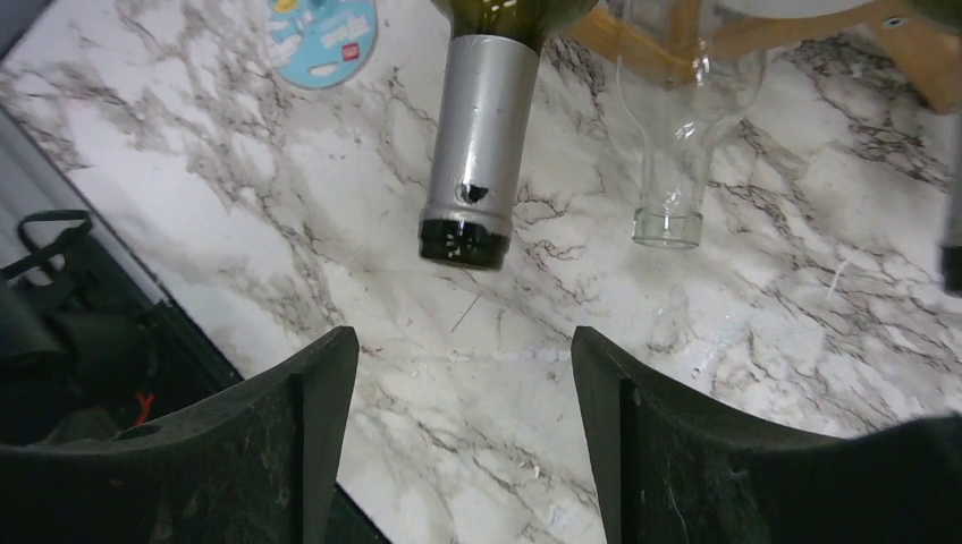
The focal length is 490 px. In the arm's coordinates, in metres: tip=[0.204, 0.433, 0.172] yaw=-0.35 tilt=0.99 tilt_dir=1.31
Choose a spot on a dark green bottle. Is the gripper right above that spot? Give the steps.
Dark green bottle: pixel (503, 28)
Where the gripper would land: (513, 333)
Offset right in the image ≈ 0.014 m, after correcting for the viewing angle (in raw pixels, the point is left of the landing spot)
Offset up in the image ≈ 0.090 m
Image right, in the arm's axes = (cos(yaw), sin(yaw)) = (cos(-0.35), sin(-0.35)) = (0.939, -0.343)
Image up, in the arm's axes = (-sin(yaw), cos(yaw)) = (0.343, 0.939)
Move = offset right * image right + offset up * image up = 0.014 * (0.939, -0.343) + 0.090 * (0.343, 0.939) = (0.044, 0.080) m
Target = tip + move = (0.204, 0.433) + (0.044, 0.080) = (0.248, 0.513) m
Distance to move = sqrt(0.044^2 + 0.080^2) = 0.091 m
Lined up (within 0.02 m)? 0.091 >= 0.02, so no
